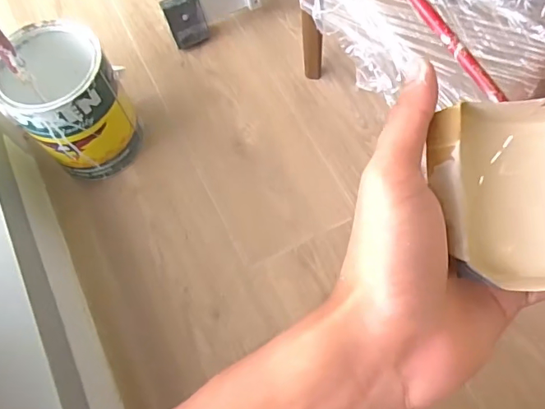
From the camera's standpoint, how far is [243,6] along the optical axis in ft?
3.116

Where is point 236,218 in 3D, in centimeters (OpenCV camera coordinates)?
(-5.9, 2.3, 79.2)

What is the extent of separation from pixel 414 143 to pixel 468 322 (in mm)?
82

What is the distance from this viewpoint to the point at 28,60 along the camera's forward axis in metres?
0.740

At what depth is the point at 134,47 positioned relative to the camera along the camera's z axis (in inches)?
38.67

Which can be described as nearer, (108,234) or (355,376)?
(355,376)

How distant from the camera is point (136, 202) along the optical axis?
0.840 m

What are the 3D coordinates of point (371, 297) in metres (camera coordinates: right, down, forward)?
(0.039, 0.036, 0.185)

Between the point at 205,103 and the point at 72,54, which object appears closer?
the point at 72,54

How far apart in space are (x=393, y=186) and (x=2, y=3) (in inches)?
45.80

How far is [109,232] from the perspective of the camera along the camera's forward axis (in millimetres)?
823

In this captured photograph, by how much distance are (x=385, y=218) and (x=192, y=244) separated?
0.627 meters

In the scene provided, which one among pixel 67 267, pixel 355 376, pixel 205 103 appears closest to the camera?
pixel 355 376

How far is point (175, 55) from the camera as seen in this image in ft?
3.144

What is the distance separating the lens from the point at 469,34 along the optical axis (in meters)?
0.471

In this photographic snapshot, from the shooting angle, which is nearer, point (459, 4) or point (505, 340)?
point (459, 4)

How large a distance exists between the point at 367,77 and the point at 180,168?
0.368 metres

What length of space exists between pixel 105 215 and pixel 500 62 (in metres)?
0.649

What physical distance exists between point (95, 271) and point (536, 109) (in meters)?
0.718

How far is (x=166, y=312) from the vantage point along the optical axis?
0.744 m

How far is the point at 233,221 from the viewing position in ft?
2.600

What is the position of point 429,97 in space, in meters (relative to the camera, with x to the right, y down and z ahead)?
(0.070, -0.047, 0.213)

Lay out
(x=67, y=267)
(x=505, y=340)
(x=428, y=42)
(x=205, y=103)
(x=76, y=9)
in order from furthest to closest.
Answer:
(x=76, y=9), (x=205, y=103), (x=67, y=267), (x=505, y=340), (x=428, y=42)
